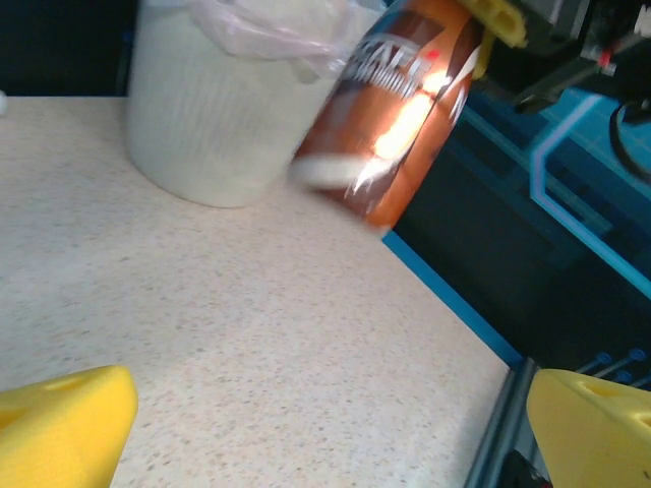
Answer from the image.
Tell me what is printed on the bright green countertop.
The countertop is not green; it's pale beige with speckles.
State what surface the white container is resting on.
It is on the speckled countertop.
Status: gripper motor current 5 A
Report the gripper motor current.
The gripper motor current is 5 A.
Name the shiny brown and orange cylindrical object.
A drink can
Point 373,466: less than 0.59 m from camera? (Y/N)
Y
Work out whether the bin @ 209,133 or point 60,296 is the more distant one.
the bin @ 209,133
